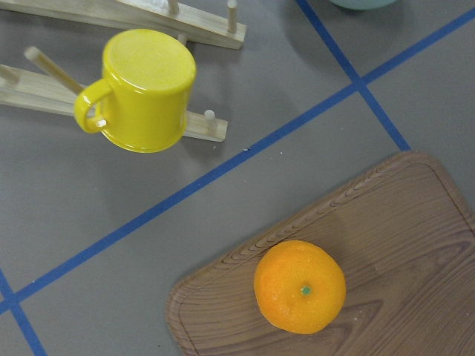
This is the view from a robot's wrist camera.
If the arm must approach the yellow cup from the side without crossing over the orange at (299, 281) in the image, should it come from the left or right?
Left
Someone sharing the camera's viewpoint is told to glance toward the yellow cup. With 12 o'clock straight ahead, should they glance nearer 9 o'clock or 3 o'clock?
9 o'clock
